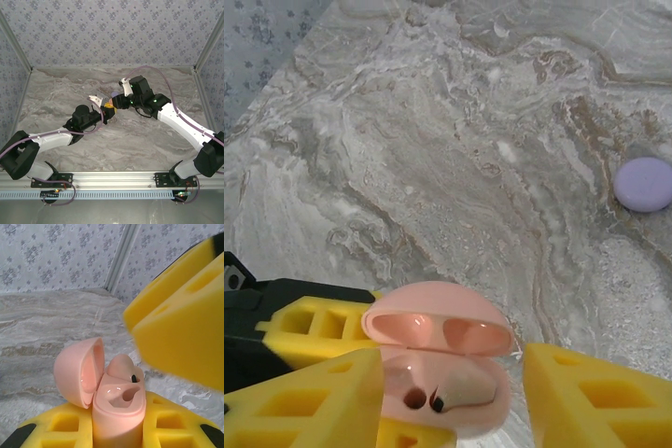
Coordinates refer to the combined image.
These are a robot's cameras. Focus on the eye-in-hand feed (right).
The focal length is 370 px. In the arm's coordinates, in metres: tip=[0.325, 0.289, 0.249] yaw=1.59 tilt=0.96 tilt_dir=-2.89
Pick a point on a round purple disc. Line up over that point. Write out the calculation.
Round purple disc: at (646, 184)
Going straight down, the gripper lands at: (473, 368)
Error right in the picture ≈ 0.105 m
Error up in the picture ≈ 0.153 m
Picture right, in the arm's axes = (cos(yaw), sin(yaw)) = (cos(1.59), sin(1.59)) = (-0.019, 1.000)
Picture up, in the arm's axes = (-sin(yaw), cos(yaw)) = (-1.000, -0.019)
Move = error right * picture right + error up * picture up = 0.105 * (-0.019, 1.000) + 0.153 * (-1.000, -0.019) = (-0.155, 0.102) m
Goal = tip + move = (0.325, 0.289) + (-0.155, 0.102) = (0.170, 0.391) m
Length of the move = sqrt((-0.155)^2 + 0.102^2) = 0.186 m
Lined up already (within 0.02 m)? 0.186 >= 0.02, so no
